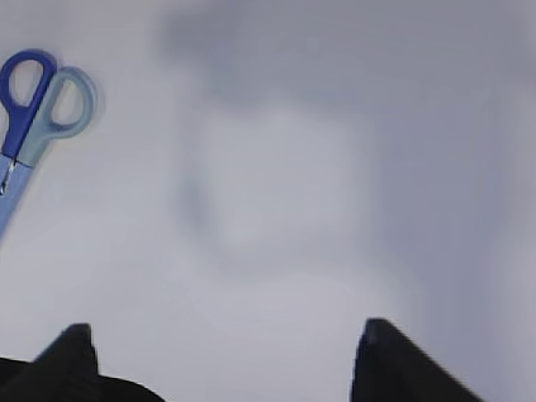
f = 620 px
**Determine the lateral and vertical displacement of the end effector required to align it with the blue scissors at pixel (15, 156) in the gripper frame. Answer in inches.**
4.0 in to the left and 1.4 in down

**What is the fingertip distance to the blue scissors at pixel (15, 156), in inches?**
9.1 in

